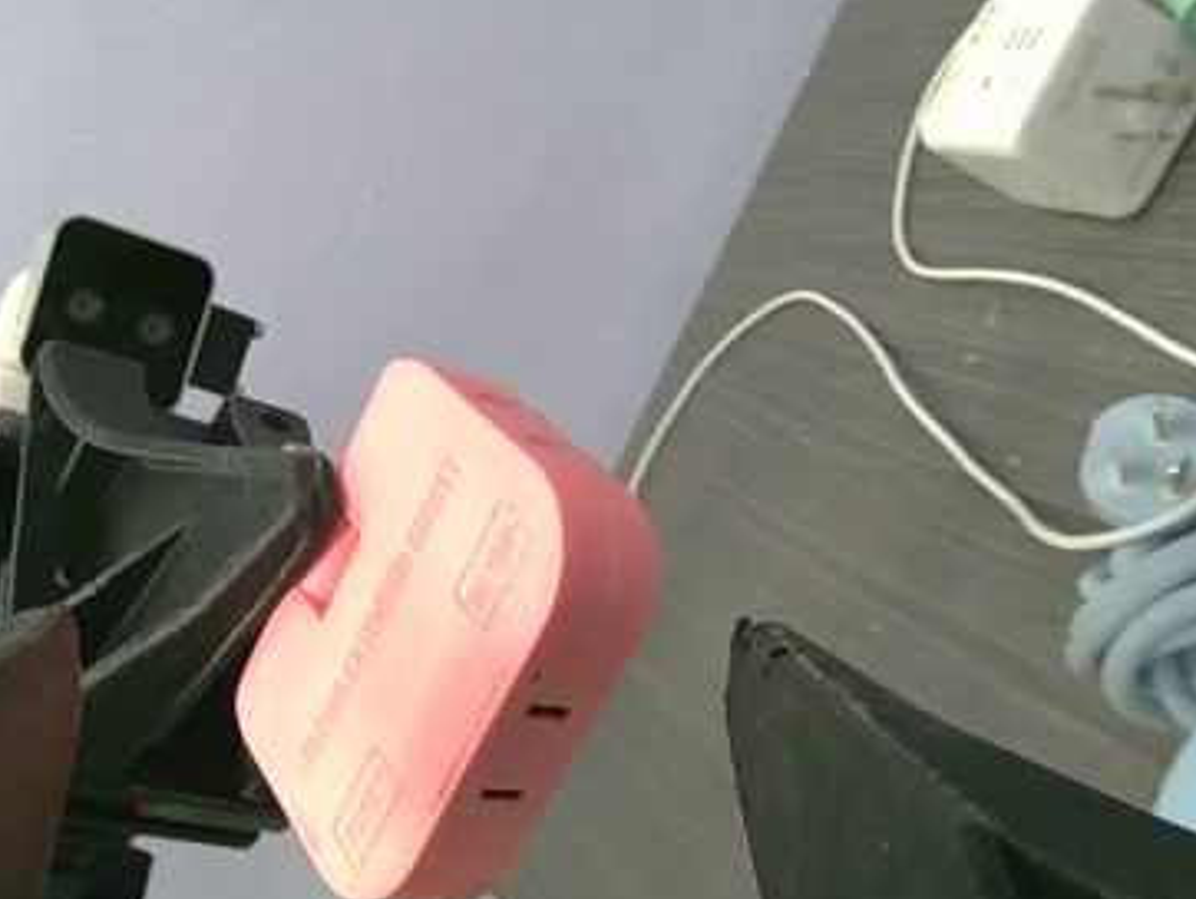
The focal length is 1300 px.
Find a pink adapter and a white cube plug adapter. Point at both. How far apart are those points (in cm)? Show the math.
Pink adapter: pixel (424, 689), depth ≈ 16.1 cm
White cube plug adapter: pixel (1068, 94), depth ≈ 38.8 cm
Gap in the image plane ≈ 24.4 cm
Depth gap = 38.8 - 16.1 = 22.7 cm
Straight-line distance = √(gap in the image plane² + depth gap²) = √(24.4² + 22.7²) = 33.3 cm
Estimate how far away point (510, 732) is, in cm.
15.3
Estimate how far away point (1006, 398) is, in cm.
43.3
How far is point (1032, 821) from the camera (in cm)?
8.8
